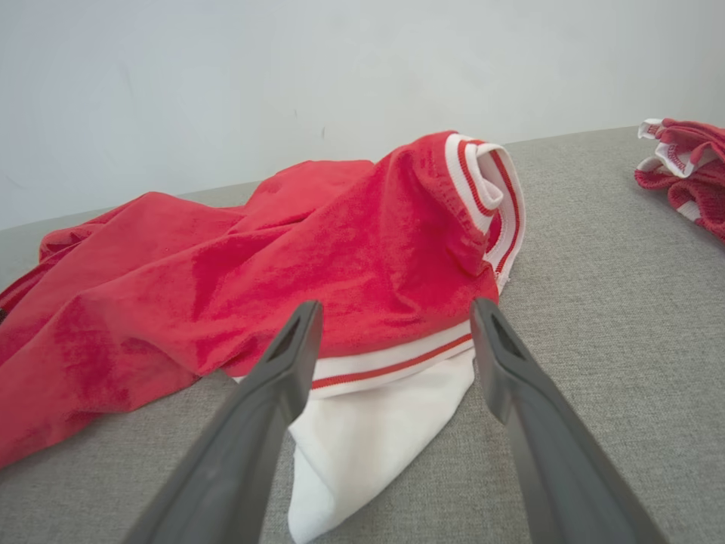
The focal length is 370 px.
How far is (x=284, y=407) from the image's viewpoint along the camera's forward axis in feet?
0.277

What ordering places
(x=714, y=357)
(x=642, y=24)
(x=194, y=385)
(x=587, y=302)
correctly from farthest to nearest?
(x=642, y=24), (x=194, y=385), (x=587, y=302), (x=714, y=357)

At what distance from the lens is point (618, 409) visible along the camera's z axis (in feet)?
0.456

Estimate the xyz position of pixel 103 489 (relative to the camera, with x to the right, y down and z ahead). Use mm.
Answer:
(-121, 101, 173)

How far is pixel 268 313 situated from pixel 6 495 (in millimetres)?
158

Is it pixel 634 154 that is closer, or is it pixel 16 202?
pixel 634 154

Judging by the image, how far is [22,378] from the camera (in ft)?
0.621

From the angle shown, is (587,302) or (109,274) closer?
(587,302)

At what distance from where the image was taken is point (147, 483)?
0.560 feet

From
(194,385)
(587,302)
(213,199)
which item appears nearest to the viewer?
(587,302)

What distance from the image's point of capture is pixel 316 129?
1.998 feet

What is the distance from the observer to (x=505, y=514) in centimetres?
12.4

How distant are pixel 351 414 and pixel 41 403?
154 mm

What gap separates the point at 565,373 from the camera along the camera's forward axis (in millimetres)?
157

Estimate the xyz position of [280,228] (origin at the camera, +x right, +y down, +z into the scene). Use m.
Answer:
(-0.043, -0.023, 0.205)

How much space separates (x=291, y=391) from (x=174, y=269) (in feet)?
0.454

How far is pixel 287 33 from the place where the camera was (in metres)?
0.544

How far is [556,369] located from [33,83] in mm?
822

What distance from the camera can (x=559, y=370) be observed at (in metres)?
0.159

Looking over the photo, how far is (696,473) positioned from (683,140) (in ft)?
0.657

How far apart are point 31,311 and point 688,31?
78.3cm

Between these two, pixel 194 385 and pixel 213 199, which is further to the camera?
pixel 213 199

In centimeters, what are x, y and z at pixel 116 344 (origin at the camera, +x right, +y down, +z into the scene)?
(-12.5, 3.7, 19.8)
